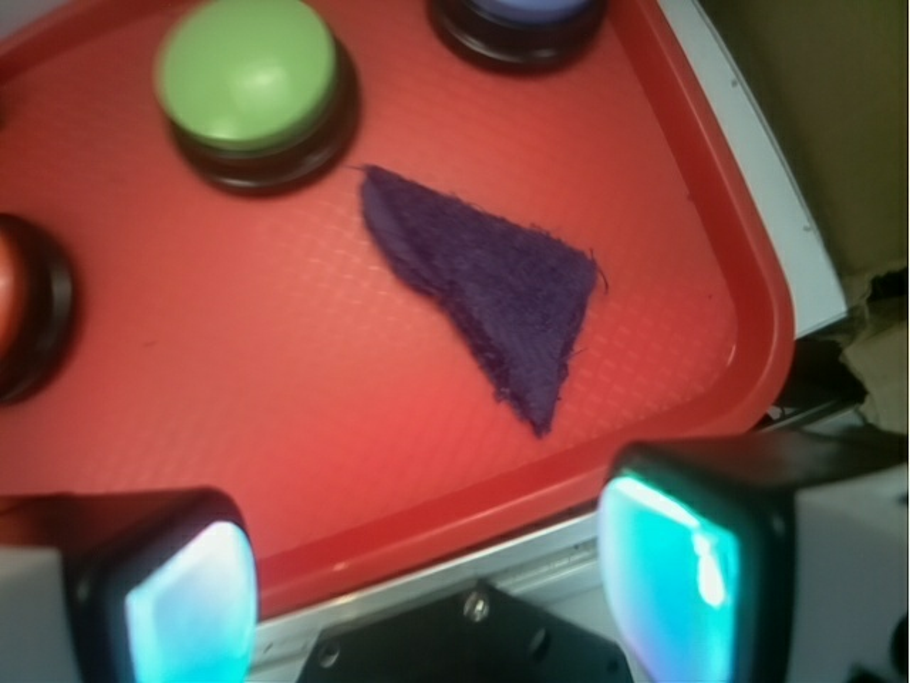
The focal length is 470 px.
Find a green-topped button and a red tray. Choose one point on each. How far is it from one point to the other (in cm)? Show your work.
Green-topped button: at (248, 67), depth ≈ 17.6 cm
Red tray: at (253, 359), depth ≈ 19.9 cm
Difference across the image ≈ 11.4 cm
Depth difference = 19.9 - 17.6 = 2.3 cm
Total distance = sqrt(difference across the image^2 + depth difference^2) = sqrt(11.4^2 + 2.3^2) = 11.6 cm
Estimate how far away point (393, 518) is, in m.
0.192
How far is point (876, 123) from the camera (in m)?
0.180
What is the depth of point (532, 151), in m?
0.214
